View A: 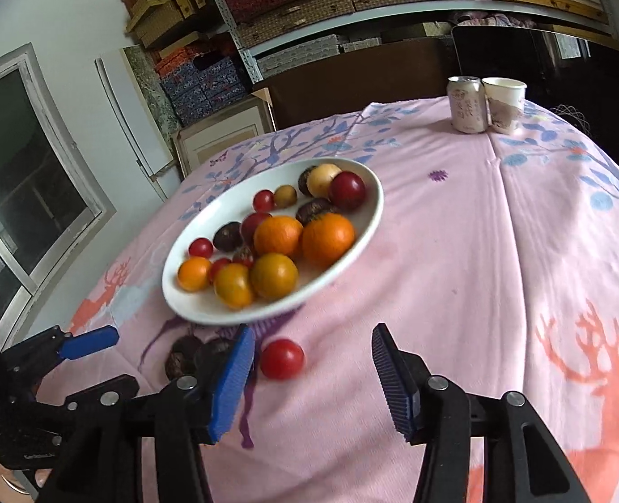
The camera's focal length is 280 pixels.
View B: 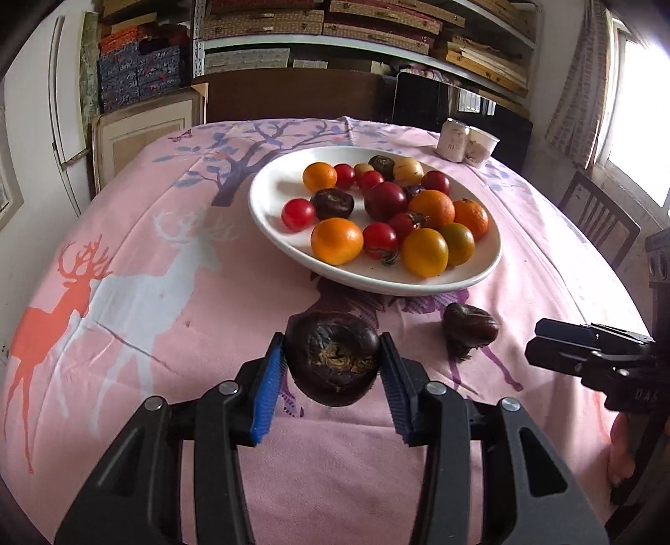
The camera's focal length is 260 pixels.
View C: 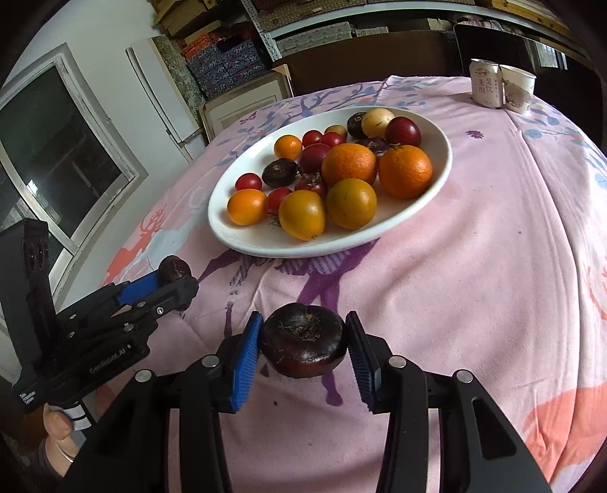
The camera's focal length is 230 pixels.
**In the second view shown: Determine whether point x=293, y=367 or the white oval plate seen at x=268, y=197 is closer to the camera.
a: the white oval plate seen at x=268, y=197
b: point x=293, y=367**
b

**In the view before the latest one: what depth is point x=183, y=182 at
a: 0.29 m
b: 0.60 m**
a

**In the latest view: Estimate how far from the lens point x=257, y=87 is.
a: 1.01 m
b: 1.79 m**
a

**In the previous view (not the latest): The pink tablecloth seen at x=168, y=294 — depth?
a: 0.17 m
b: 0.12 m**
a

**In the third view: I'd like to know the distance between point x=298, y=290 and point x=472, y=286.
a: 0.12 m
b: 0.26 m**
a

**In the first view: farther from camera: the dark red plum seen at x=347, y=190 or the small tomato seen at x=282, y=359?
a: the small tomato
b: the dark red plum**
b

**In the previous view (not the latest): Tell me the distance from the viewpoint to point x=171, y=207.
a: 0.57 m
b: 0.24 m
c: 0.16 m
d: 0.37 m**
b

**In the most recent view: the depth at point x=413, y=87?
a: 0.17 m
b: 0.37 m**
b

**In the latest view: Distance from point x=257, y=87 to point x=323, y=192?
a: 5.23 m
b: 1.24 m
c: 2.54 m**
b

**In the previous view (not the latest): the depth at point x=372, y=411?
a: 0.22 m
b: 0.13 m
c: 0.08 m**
b

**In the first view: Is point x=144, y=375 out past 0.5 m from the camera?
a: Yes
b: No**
b

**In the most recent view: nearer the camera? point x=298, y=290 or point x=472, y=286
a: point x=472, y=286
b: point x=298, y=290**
a

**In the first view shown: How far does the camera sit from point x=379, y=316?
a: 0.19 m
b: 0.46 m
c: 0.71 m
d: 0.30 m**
a

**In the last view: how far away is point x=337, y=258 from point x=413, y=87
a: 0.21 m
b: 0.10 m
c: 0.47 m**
c

